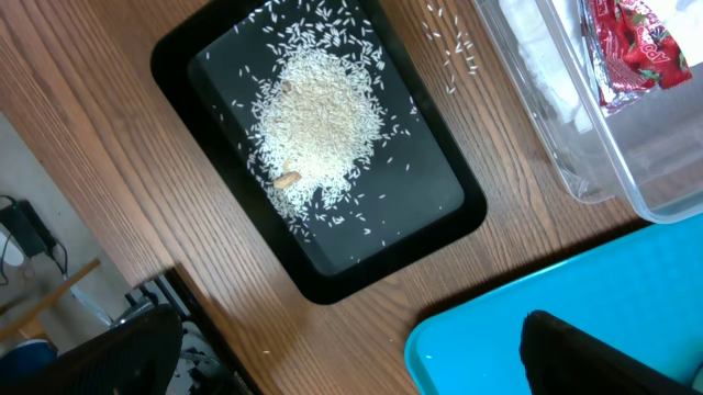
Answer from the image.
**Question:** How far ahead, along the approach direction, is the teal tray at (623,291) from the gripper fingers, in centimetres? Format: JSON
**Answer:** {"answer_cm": 20}

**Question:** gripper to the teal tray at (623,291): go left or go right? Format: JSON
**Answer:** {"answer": "right"}

